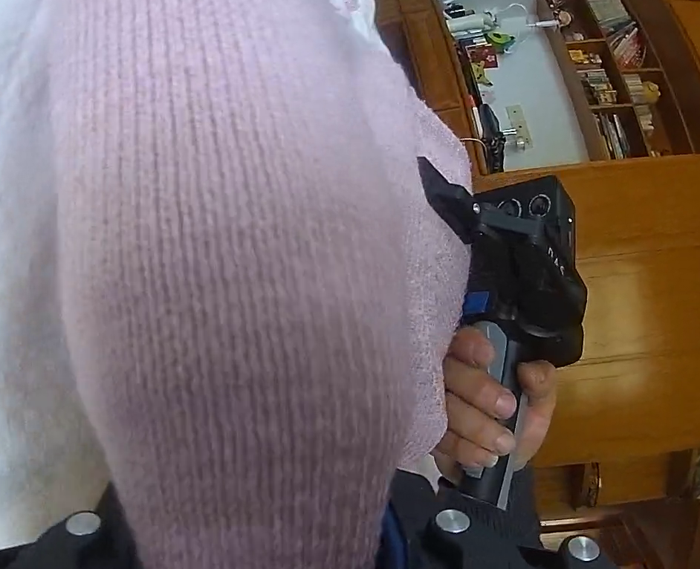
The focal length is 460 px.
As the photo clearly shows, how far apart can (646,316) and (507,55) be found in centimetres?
171.1

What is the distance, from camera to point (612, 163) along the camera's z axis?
1.576 m

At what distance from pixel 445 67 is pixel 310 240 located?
207.8 centimetres

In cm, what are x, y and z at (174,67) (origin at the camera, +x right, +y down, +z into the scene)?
(-3.0, -4.1, 7.2)

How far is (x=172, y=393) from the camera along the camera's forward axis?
0.069 m

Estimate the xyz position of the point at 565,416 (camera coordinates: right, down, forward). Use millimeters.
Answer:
(835, 473, 1543)

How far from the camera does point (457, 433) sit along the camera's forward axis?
0.803 ft

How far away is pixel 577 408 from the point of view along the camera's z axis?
1.528m

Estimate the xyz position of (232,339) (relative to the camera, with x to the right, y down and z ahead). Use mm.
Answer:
(-19, 9, 70)

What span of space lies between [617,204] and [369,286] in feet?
6.038

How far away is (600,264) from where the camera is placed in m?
1.550

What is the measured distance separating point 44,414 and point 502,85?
2748 millimetres

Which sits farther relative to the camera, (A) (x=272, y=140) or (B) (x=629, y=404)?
(B) (x=629, y=404)

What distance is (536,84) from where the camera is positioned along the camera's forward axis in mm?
2298

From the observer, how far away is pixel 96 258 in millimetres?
69

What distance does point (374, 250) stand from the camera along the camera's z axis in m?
0.083

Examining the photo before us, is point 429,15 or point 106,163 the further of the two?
point 429,15

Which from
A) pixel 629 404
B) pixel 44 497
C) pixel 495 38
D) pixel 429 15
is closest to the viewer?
pixel 44 497

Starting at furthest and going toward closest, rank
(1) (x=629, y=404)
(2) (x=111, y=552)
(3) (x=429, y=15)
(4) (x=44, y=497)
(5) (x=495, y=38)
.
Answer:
(5) (x=495, y=38) > (3) (x=429, y=15) > (1) (x=629, y=404) > (4) (x=44, y=497) > (2) (x=111, y=552)

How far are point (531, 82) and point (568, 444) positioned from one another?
192.2 cm

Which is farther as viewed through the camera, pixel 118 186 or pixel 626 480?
pixel 626 480

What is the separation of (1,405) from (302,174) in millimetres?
87

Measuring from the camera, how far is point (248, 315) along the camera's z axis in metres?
0.071
